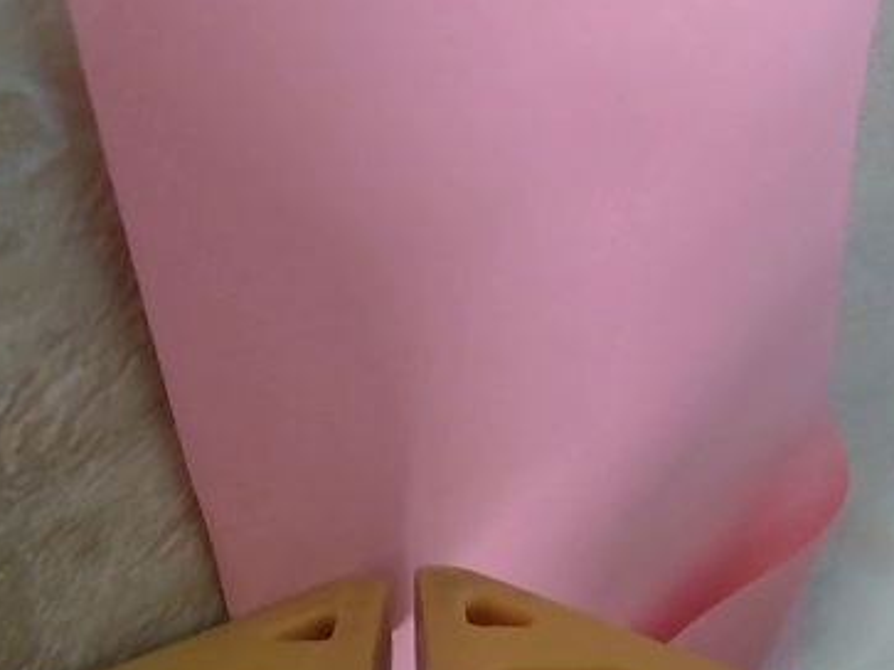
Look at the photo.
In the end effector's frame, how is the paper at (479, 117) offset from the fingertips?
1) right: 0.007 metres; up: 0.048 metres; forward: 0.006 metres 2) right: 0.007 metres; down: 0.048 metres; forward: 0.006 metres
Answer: 1)
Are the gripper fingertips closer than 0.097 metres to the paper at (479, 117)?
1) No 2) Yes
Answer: 2)
